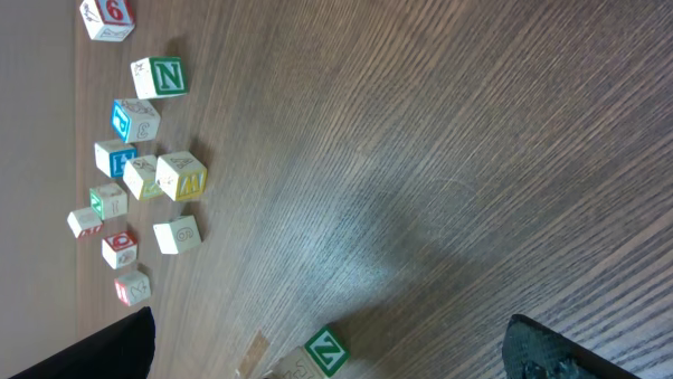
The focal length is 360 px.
sideways + vertical offset from gripper axis to the topmost cube near 107,18
Reply in plain English. I'd say 19.7 centimetres to the left and 8.4 centimetres up.
What forward distance along the gripper's pointing direction separates the fingertips from the topmost cube near 107,18? Reply in plain English. Looks like 27.9 centimetres.
I'd like the distance from the camera to the yellow-faced cube near 180,177. Reply in plain English. It's 30.5 centimetres away.
hmm, the yellow-faced cube near 180,177... left of my hand or right? Reply in plain English. Left!
